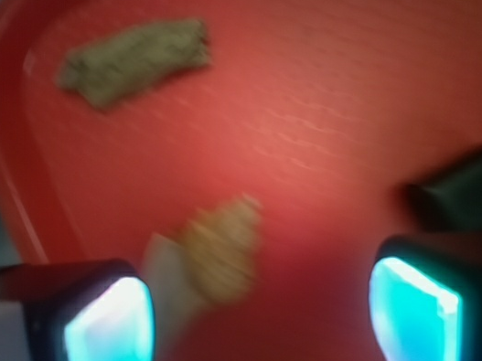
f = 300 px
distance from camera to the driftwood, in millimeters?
119 mm from the camera.

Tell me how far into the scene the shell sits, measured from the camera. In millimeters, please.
Depth: 98 mm.

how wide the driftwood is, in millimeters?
Something like 24 mm.

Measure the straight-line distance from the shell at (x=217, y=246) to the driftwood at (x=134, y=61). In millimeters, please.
They're about 81 mm apart.

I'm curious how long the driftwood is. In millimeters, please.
67 mm, roughly.

